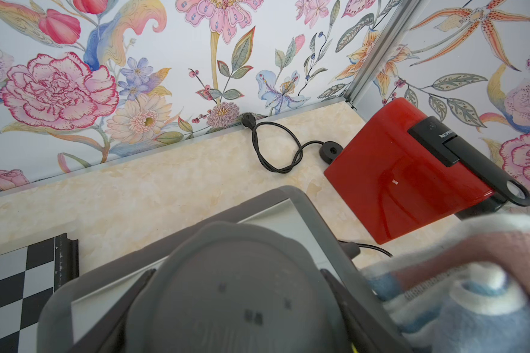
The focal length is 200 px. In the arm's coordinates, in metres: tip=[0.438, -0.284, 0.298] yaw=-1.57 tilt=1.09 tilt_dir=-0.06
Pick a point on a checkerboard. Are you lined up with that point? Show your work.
Checkerboard: at (2, 289)
Where the gripper would land if it went straight down: (217, 310)
Gap right in the image ≈ -0.300 m
Gap up in the image ≈ 0.020 m
Image right, in the arm's axes = (cos(yaw), sin(yaw)) = (cos(-1.57), sin(-1.57)) = (0.001, -1.000)
Image up, in the arm's axes = (-sin(yaw), cos(yaw)) = (1.000, 0.001)
Move = gap right × image right + gap up × image up = -0.300 × (0.001, -1.000) + 0.020 × (1.000, 0.001) = (0.020, 0.300) m
Target = tip + move = (0.438, -0.284) + (0.020, 0.300) = (0.458, 0.016) m
Length of the move = √(0.020² + 0.300²) = 0.301 m
Lined up (within 0.02 m)? 0.301 ≥ 0.02, so no
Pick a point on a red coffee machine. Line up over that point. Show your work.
Red coffee machine: at (408, 175)
Where the gripper would land if it went straight down: (217, 310)
Gap right in the image ≈ 0.299 m
Gap up in the image ≈ 0.168 m
Image right, in the arm's axes = (cos(yaw), sin(yaw)) = (cos(-1.57), sin(-1.57)) = (0.001, -1.000)
Image up, in the arm's axes = (-sin(yaw), cos(yaw)) = (1.000, 0.001)
Move = gap right × image right + gap up × image up = 0.299 × (0.001, -1.000) + 0.168 × (1.000, 0.001) = (0.168, -0.299) m
Target = tip + move = (0.438, -0.284) + (0.168, -0.299) = (0.606, -0.583) m
Length of the move = √(0.168² + (-0.299)²) = 0.343 m
Already lined up (within 0.02 m)? 0.343 ≥ 0.02, so no
